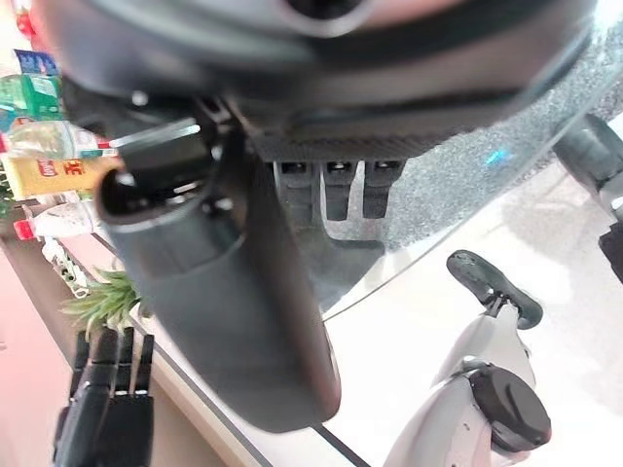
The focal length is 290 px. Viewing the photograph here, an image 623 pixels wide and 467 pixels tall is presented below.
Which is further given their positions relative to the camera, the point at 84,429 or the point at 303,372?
the point at 84,429

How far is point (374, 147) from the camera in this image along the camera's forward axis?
0.07 meters

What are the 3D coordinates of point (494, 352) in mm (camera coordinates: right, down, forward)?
(253, 153, 401)

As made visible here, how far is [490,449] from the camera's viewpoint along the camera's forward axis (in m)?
0.28

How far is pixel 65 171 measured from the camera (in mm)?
469

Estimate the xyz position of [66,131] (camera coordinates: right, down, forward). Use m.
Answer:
(-0.383, -0.173, 0.454)

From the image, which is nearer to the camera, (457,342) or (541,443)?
(541,443)

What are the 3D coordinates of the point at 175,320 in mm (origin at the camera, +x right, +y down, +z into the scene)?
(-32, 18, 68)

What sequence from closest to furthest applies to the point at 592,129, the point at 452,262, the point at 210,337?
1. the point at 210,337
2. the point at 592,129
3. the point at 452,262

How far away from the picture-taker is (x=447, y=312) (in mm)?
658

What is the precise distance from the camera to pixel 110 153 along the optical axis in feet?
1.59

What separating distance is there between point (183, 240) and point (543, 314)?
0.71 meters

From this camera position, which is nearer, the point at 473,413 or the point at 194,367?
the point at 194,367

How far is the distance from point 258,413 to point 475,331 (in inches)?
18.58

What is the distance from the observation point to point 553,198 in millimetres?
501

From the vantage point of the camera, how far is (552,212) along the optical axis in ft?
1.67

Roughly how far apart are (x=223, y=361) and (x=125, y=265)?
1.35 inches

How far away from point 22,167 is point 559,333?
97.4cm

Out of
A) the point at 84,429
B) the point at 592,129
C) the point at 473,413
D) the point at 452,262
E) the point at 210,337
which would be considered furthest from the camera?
the point at 452,262

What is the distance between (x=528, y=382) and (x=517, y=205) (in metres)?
0.32

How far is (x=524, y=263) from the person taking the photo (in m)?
0.56

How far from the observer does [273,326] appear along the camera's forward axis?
72mm

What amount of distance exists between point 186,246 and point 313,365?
2.06 inches
